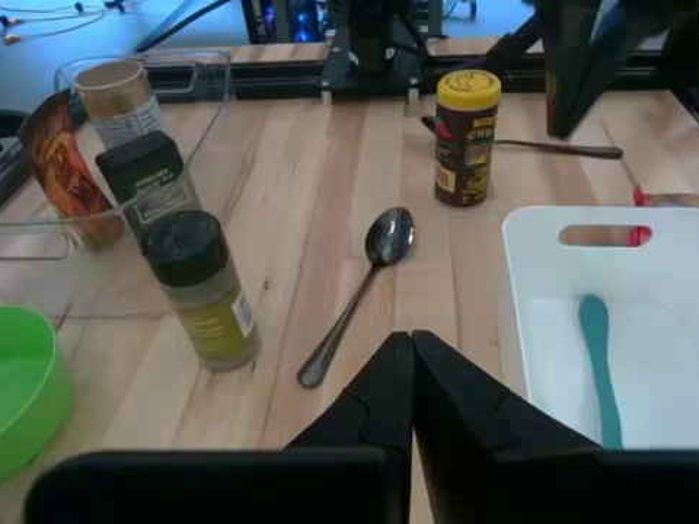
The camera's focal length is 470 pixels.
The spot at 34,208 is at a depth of 486 mm.
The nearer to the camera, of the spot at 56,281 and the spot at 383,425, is the spot at 383,425.
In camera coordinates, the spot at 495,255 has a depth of 377 mm.
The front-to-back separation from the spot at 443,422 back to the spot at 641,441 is 181 mm.
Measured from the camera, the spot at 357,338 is 332 mm away.
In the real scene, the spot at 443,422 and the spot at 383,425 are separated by 17 mm, point to point.
